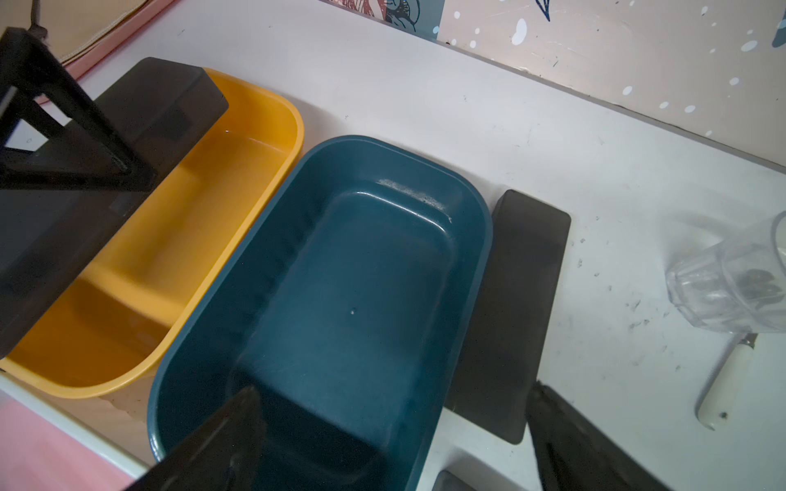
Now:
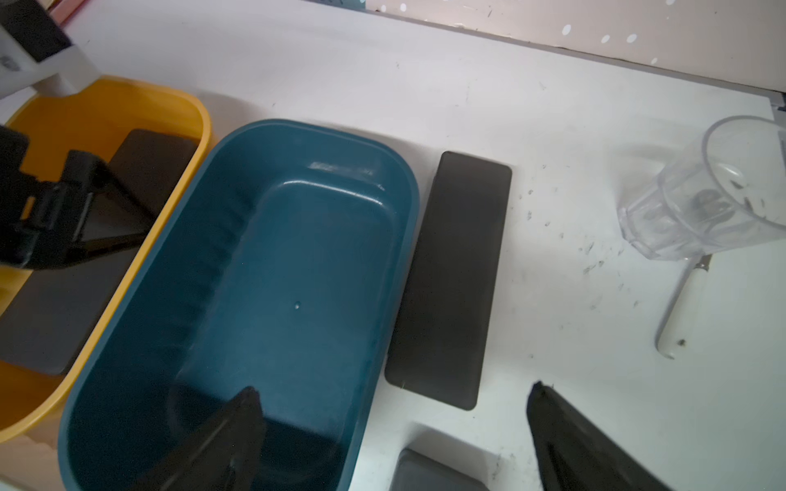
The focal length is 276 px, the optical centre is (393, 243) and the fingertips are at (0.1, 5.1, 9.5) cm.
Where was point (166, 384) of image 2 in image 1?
[227, 366]
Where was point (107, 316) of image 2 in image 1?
[198, 296]
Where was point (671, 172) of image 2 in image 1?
[729, 247]
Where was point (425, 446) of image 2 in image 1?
[464, 471]
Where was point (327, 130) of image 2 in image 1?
[405, 152]
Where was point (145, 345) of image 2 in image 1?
[220, 327]
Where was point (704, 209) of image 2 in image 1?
[753, 288]
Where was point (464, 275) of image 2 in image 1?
[518, 311]
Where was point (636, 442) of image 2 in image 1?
out of view
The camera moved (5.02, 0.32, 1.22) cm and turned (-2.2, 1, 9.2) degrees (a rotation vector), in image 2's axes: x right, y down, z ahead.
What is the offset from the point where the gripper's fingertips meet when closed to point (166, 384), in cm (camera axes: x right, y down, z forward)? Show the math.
Match in image 1: (227, 366)
Lens distortion: small
With the camera's turn undone = (227, 366) rotated by (2.2, -1, -9.2) degrees = (244, 380)
Parallax in x = 244 − 166 = 78 px
Pixels from centre = 244 − 393 = -149 px
Depth = (focal length × move right − pixels from centre × move ahead) / parallax = (276 × 5.02 − (-149) × 1.22) / 78 = (1385.52 − (-181.78)) / 78 = 1567.3 / 78 = 20.1 cm
Right of the camera ≈ -16.6 cm
Down from the camera ≈ 9.6 cm
Offset = (right, down, depth) − fingertips = (-16.6, 9.6, 20.1) − (0.1, 5.1, 9.5) = (-16.7, 4.5, 10.6) cm
Would the fingertips close on that exact spot? no
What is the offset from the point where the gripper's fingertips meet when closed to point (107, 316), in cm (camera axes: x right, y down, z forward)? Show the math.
Match in image 1: (198, 296)
Lens distortion: small
With the camera's turn undone = (198, 296) rotated by (2.2, -1, -9.2) degrees = (203, 317)
Parallax in x = 203 − 107 = 96 px
Pixels from centre = 203 − 393 = -190 px
Depth = (focal length × move right − pixels from centre × move ahead) / parallax = (276 × 5.02 − (-190) × 1.22) / 96 = (1385.52 − (-231.8)) / 96 = 1617.32 / 96 = 16.8 cm
Right of the camera ≈ -17.5 cm
Down from the camera ≈ 4.2 cm
Offset = (right, down, depth) − fingertips = (-17.5, 4.2, 16.8) − (0.1, 5.1, 9.5) = (-17.6, -0.9, 7.3) cm
Would the fingertips close on that exact spot? no
